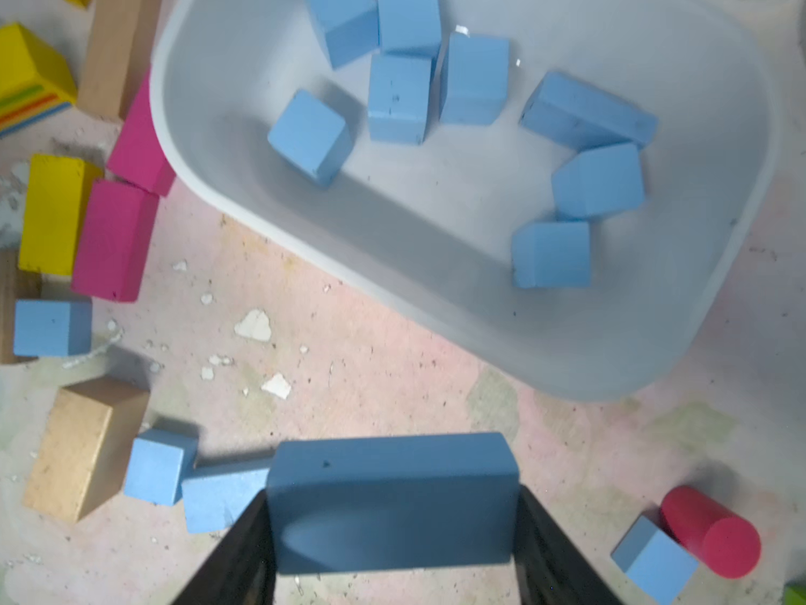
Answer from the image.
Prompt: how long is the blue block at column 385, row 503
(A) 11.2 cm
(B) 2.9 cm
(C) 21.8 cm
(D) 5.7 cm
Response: D

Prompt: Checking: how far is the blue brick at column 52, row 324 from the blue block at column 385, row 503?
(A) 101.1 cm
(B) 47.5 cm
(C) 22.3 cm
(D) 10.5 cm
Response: C

